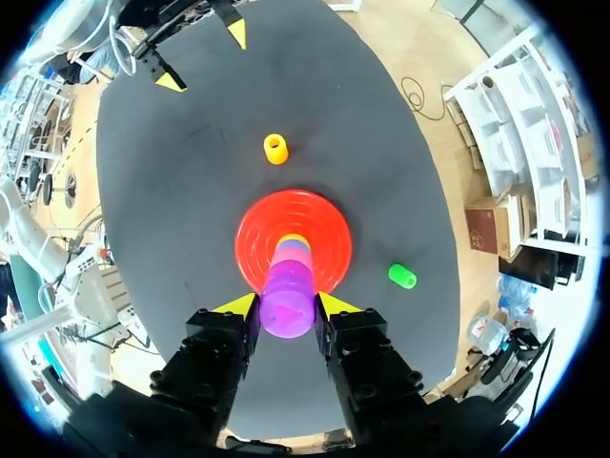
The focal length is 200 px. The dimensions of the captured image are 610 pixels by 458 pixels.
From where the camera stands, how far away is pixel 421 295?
0.299m

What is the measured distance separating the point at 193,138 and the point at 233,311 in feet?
1.011

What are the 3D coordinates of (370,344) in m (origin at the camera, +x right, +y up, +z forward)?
(0.031, -0.050, 0.068)

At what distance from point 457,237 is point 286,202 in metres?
1.312

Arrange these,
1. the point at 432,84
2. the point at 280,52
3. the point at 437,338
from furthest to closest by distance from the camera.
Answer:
the point at 432,84 > the point at 437,338 > the point at 280,52

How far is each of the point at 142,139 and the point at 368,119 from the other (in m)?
0.424

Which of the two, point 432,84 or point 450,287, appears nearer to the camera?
point 450,287

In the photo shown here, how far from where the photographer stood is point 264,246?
0.275 m

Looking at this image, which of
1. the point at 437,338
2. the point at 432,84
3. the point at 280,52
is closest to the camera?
the point at 280,52

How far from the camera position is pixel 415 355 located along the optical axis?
1.015 ft

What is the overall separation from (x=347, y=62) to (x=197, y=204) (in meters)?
0.365

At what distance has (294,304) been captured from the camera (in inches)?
4.08

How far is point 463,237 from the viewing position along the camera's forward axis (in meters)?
1.004

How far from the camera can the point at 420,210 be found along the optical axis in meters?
0.288

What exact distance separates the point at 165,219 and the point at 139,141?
0.181m

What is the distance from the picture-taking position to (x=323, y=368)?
1.033 ft

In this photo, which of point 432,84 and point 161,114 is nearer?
point 161,114

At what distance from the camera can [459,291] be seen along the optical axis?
29.6 cm

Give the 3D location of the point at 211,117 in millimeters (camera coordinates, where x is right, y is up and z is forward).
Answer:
(-140, 178, 288)

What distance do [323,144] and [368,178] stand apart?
86 millimetres

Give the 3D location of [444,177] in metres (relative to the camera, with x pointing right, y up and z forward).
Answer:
(0.943, 0.282, 0.984)

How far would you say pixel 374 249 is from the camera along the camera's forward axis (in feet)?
0.970
